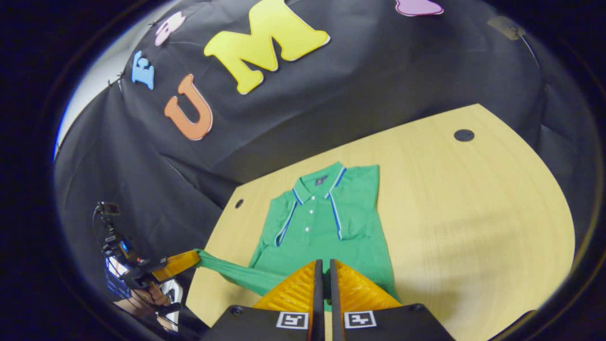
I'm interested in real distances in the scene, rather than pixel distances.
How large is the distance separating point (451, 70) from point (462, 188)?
14.71 inches

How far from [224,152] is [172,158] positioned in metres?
0.438

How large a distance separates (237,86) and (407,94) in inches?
20.47

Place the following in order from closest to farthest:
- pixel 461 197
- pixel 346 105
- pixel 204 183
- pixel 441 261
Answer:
pixel 441 261 < pixel 461 197 < pixel 346 105 < pixel 204 183

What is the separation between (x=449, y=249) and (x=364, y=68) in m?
0.489

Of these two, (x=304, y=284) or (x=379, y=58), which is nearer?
(x=304, y=284)

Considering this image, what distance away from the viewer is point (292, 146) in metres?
0.649

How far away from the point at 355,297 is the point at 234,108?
0.669m

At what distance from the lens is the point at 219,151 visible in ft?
2.440

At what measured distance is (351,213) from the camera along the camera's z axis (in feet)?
1.186

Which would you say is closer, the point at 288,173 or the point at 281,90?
the point at 281,90

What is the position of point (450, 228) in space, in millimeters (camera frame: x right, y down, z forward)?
(239, 104, 212)

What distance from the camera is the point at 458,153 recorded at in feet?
0.988

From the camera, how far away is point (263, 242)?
1.445ft

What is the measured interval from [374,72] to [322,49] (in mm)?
154

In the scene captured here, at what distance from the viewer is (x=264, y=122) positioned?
595 millimetres

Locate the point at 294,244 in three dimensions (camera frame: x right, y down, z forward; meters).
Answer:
(-0.023, 0.189, 0.388)

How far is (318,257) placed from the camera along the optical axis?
1.064 ft

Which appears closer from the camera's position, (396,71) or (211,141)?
(396,71)

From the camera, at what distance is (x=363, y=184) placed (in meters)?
0.409

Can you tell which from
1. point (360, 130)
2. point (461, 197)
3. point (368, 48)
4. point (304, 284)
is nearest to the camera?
point (304, 284)

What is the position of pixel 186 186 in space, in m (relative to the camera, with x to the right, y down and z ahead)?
(-0.628, 0.081, 0.834)

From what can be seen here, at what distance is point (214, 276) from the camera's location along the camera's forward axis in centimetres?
44.6
